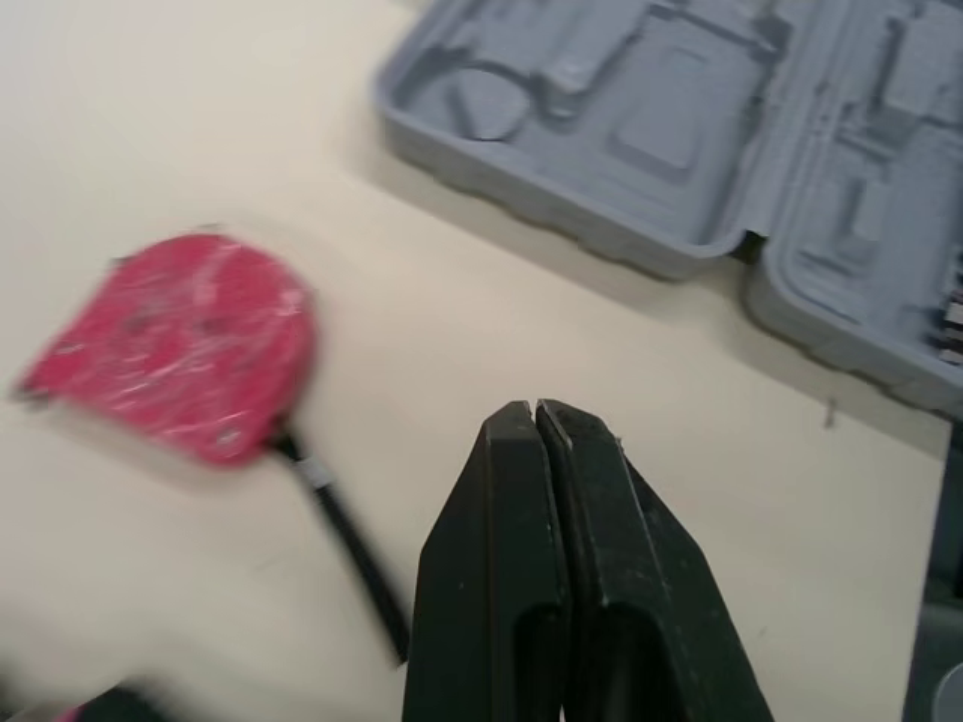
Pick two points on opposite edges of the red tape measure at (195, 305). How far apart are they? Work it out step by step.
Real span ≈ 5.7 cm
Edge pixels: (143, 434), (224, 235)
Apparent span = √((224 − 143)² + (434 − 235)²) = 215 px
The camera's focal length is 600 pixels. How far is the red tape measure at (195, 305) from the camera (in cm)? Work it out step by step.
Depth = focal length × real span / apparent span = 600 × 5.7 / 215 = 15.9 cm
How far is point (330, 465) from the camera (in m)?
0.160
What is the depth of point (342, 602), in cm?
14.8
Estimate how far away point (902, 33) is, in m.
0.213
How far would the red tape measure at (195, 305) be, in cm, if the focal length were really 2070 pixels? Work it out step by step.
Depth = focal length × real span / apparent span = 2070 × 5.7 / 215 = 54.9 cm
